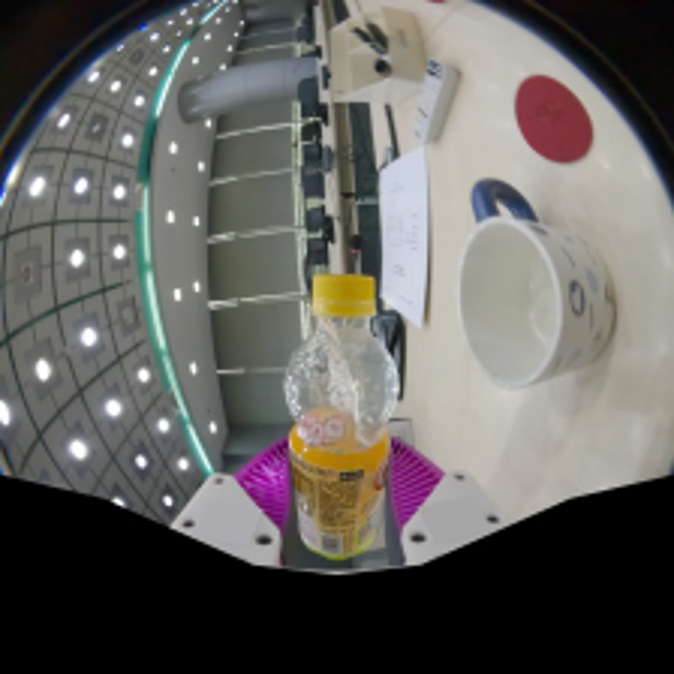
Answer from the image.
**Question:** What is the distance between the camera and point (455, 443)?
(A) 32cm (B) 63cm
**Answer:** A

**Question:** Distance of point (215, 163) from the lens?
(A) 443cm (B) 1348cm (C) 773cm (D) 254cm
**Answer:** A

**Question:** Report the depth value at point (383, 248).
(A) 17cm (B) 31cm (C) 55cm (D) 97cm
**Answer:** C

